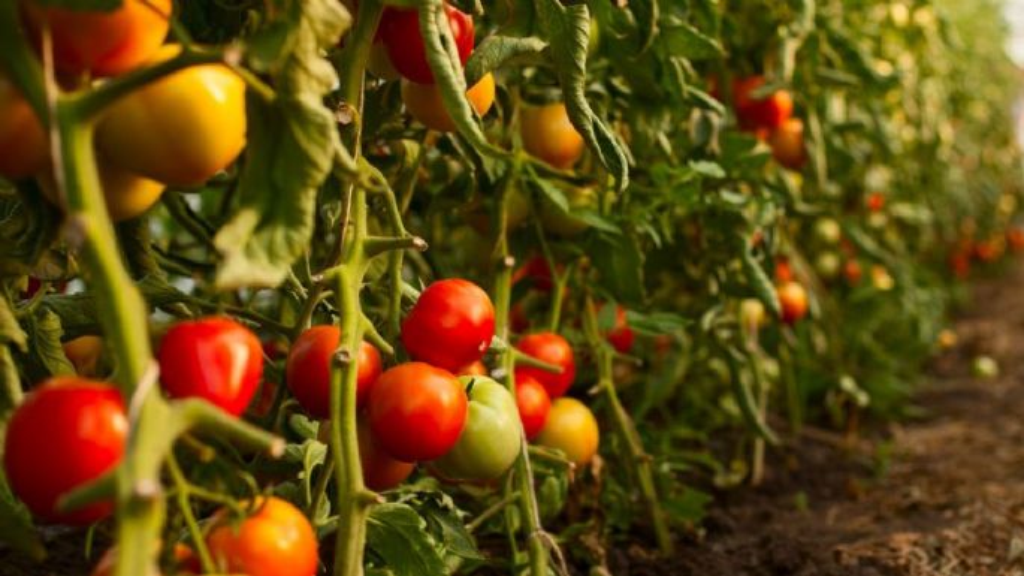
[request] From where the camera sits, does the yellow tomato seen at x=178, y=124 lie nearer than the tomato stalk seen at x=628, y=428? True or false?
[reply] true
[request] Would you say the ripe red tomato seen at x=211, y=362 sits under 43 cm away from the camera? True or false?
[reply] false
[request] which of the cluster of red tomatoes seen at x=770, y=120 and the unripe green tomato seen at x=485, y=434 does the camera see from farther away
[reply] the cluster of red tomatoes
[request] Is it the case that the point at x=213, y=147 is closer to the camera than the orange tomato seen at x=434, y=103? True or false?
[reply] true
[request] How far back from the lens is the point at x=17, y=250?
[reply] 99.4 cm
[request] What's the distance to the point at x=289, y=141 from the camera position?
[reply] 93.5 cm
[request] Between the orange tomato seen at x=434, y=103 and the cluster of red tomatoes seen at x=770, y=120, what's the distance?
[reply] 79.1 cm
